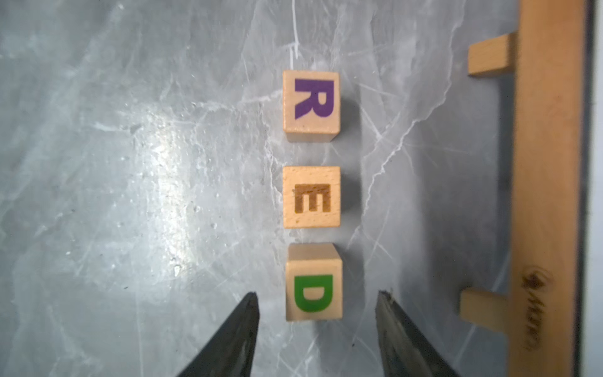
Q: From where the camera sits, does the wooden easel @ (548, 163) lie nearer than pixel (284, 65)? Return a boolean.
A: True
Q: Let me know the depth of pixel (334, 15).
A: 14.1 cm
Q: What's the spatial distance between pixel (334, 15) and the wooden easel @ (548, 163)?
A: 14.0 cm
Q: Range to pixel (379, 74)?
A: 14.5 cm
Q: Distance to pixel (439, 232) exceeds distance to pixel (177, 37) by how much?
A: 2.2 cm
